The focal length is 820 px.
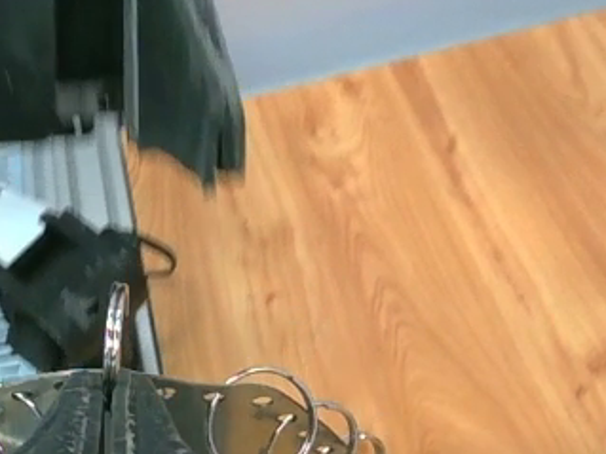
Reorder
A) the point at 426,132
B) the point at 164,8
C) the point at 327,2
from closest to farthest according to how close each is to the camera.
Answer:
the point at 164,8, the point at 426,132, the point at 327,2

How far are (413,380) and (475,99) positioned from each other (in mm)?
271

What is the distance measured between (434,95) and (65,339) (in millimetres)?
414

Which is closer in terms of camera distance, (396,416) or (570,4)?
(396,416)

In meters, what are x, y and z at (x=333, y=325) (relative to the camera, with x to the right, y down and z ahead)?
(0.018, 0.070, 0.593)

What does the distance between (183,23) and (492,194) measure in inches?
20.44

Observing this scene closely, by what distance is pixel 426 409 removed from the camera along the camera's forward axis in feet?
1.810

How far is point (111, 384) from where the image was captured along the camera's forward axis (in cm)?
12.8

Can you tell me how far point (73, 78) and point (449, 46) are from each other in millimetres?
594

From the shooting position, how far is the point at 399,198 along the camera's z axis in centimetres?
66.6

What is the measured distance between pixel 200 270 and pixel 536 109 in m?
0.301

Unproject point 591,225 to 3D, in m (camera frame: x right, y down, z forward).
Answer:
(0.197, 0.001, 0.642)

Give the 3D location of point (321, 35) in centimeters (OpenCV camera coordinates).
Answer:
(1.2, -17.4, 78.4)

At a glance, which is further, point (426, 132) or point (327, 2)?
point (327, 2)

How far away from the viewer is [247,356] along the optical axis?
0.579 m

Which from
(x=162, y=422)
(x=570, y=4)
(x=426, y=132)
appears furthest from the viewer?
(x=570, y=4)

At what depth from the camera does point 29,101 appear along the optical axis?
0.206 metres

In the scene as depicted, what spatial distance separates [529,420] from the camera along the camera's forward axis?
546mm

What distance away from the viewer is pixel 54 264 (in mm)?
457

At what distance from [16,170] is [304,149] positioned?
245mm

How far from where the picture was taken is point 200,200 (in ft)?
2.210

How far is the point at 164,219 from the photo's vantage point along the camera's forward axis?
26.13 inches

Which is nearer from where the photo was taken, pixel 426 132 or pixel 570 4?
pixel 426 132
